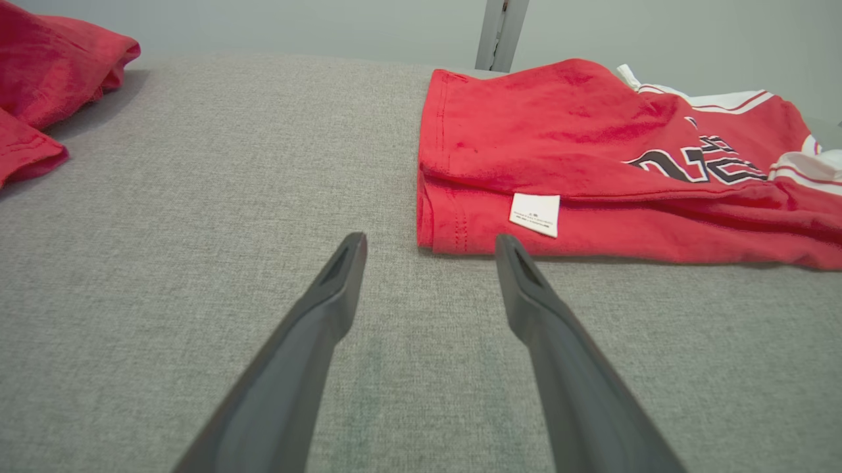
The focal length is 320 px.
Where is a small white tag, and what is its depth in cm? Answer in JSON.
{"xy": [533, 214], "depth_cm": 17.6}
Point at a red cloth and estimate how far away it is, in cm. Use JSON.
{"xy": [548, 130], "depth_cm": 25.4}
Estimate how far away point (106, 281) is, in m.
0.144
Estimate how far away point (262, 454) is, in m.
0.054
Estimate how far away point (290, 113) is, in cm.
25.1
